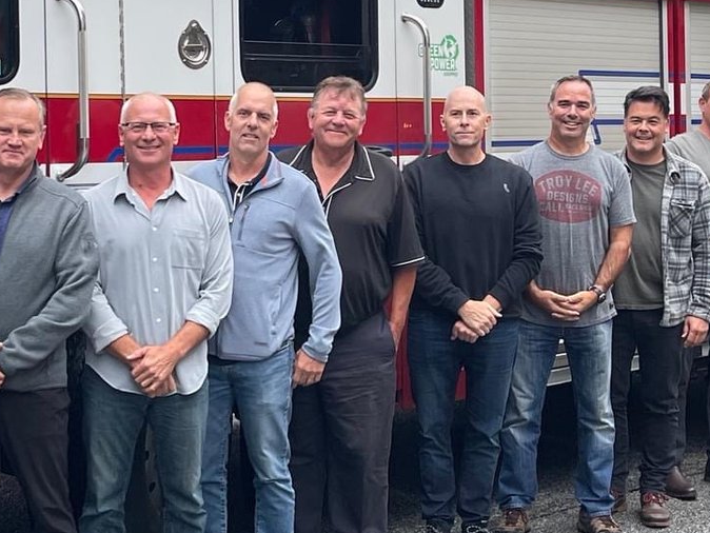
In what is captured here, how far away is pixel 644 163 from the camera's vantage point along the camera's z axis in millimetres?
6012

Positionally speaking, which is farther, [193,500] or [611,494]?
[611,494]

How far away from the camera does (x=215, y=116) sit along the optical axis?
5219 millimetres

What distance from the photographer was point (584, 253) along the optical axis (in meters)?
5.63

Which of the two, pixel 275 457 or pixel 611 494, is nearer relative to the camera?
pixel 275 457

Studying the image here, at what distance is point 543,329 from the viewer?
18.5ft

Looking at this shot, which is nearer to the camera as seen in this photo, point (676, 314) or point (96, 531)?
point (96, 531)

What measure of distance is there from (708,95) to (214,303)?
2961 mm

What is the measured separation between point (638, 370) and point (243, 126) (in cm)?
241

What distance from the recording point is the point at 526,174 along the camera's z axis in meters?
5.44

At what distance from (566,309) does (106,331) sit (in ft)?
6.49

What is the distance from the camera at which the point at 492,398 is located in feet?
17.9

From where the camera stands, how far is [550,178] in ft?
18.6

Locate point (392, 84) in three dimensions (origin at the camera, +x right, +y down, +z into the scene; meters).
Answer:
(0.15, -0.74, 5.72)

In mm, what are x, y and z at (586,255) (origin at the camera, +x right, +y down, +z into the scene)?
(937, -45, 5630)

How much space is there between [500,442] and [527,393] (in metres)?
0.23

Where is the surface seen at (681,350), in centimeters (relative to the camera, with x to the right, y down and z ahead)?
(141, 36, 600)

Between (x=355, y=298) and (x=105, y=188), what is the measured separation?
100cm

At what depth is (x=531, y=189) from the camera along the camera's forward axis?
5.44m

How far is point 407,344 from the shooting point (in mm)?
5541

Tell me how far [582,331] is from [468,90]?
1.12 meters
